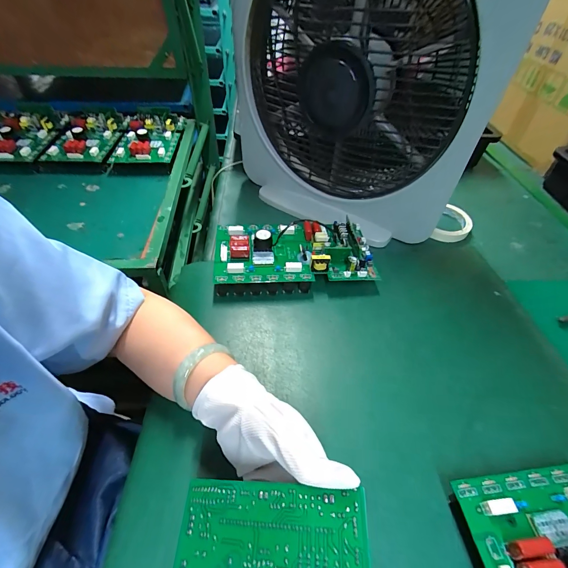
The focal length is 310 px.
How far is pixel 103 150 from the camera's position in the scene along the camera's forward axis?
633 mm

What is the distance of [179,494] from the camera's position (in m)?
0.274

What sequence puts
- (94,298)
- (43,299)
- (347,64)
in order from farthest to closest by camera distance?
1. (347,64)
2. (94,298)
3. (43,299)

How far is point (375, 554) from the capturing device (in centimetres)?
26.1

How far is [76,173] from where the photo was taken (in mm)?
626

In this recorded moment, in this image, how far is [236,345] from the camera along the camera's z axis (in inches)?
15.05

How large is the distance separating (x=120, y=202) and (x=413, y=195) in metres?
0.517

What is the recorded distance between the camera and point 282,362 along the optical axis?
0.373 metres

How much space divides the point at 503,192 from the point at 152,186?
28.63 inches

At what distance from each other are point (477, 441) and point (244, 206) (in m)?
0.468

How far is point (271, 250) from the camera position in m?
0.445

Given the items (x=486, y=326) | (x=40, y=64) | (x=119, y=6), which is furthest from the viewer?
(x=40, y=64)

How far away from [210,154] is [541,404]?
0.845m

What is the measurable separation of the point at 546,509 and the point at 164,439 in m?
0.349

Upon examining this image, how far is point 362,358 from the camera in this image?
1.250 feet

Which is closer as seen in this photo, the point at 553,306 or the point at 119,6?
the point at 553,306

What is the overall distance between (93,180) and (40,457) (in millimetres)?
537

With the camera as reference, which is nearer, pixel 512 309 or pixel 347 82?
pixel 347 82

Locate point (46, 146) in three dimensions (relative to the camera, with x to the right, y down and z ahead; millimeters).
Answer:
(-486, -281, 633)

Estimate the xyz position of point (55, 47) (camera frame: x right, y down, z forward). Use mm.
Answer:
(-454, -472, 616)

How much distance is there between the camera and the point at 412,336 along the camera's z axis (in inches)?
15.82

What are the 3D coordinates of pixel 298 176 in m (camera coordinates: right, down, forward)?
(0.026, -0.190, 0.544)
